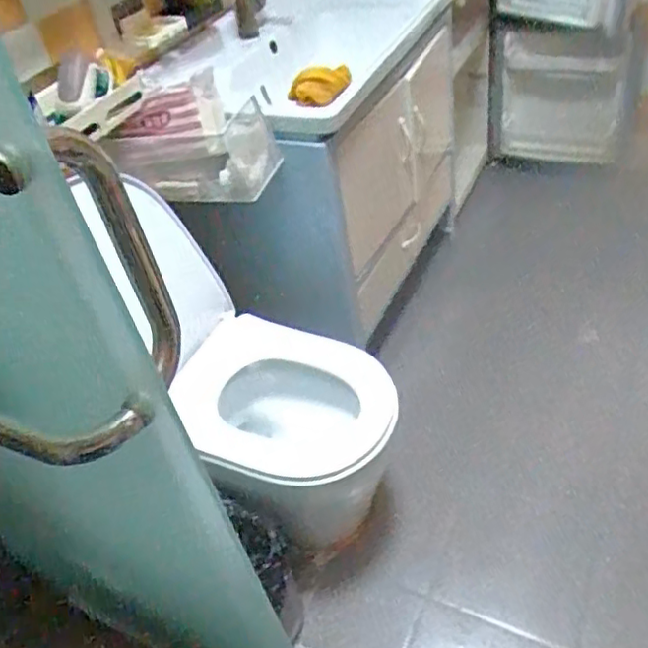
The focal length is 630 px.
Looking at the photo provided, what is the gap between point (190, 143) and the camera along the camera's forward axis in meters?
1.233

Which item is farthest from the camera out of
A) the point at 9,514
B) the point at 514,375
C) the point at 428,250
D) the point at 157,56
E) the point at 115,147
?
the point at 428,250

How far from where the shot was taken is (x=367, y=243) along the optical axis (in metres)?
1.626

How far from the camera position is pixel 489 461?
5.038ft

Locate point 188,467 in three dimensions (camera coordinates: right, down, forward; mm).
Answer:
(-133, 140, 620)

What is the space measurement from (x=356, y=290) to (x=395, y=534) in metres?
0.600

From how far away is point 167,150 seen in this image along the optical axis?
125.4cm

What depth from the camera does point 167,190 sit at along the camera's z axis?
4.223ft

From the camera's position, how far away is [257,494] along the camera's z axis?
1.149 m

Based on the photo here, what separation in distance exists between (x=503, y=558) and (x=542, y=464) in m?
0.269

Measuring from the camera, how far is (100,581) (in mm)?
703

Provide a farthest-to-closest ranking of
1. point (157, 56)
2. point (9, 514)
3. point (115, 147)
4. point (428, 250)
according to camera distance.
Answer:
point (428, 250), point (157, 56), point (115, 147), point (9, 514)

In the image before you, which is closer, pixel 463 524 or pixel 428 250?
pixel 463 524

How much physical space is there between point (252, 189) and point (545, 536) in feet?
3.226

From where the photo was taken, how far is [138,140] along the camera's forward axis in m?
1.243

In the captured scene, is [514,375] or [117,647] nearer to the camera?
[117,647]

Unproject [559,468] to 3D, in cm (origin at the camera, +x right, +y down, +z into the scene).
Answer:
(56.8, 34.8, 152.6)

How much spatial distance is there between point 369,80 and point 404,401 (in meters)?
0.794

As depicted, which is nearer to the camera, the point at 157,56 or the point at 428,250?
the point at 157,56

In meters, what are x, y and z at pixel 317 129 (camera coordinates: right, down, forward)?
(-0.013, -0.381, 1.241)

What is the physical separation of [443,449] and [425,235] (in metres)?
0.716

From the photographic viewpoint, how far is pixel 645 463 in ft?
5.018

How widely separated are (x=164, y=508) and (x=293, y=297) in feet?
3.126
